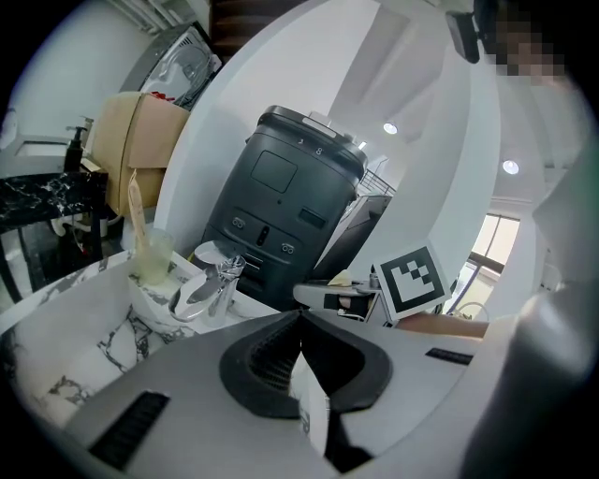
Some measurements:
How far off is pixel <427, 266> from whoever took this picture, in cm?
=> 10.6 centimetres.
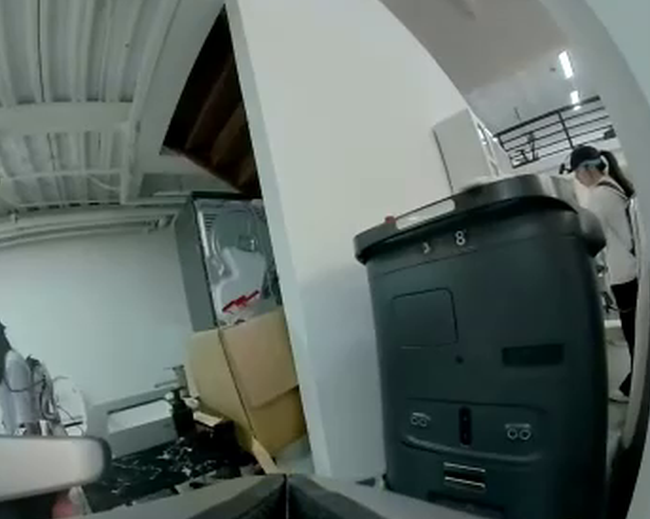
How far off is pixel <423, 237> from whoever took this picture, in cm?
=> 64.2 centimetres.
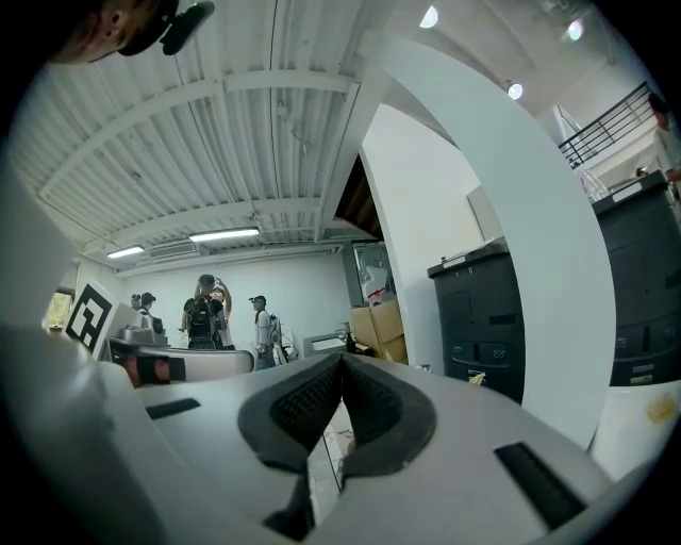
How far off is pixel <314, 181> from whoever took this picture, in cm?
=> 205.4 centimetres.
